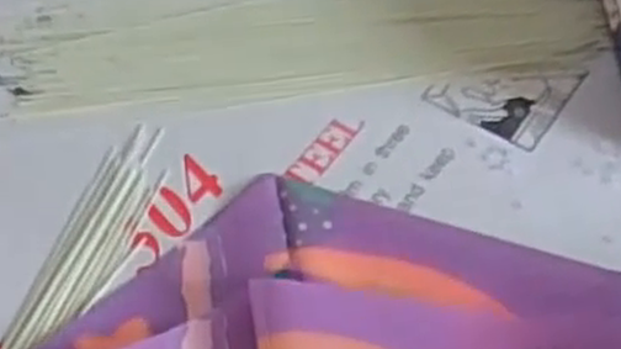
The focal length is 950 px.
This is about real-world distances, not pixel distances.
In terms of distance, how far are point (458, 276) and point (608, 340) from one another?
0.10 metres

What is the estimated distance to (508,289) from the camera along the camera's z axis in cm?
58.7

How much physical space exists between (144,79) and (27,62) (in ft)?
0.34

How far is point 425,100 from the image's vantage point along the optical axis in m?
0.71

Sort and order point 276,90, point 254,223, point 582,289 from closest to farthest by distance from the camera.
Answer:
point 582,289
point 254,223
point 276,90

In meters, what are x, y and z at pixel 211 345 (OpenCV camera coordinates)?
(-0.061, 0.106, 0.591)

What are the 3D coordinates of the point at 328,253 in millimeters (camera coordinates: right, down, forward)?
(12, 51, 625)

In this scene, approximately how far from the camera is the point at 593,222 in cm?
63.9

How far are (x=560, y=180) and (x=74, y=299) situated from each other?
33.5cm

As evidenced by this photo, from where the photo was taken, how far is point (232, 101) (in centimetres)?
71.8

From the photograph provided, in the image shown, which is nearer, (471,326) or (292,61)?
(471,326)

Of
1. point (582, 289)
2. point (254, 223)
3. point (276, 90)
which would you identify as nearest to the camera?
point (582, 289)

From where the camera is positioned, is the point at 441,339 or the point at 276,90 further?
the point at 276,90

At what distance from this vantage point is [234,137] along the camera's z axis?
27.50 inches

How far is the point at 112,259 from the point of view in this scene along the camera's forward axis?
0.64 m

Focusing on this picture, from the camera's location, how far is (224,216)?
0.66m

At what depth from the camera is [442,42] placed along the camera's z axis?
74.5 cm

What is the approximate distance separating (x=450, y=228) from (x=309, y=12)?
0.23 m

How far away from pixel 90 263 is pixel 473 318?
9.96 inches

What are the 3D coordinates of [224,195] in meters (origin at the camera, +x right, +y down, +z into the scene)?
(-0.060, 0.015, 0.669)

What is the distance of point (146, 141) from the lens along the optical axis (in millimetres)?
698

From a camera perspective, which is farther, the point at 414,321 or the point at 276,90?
the point at 276,90

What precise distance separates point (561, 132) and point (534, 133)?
0.02 meters
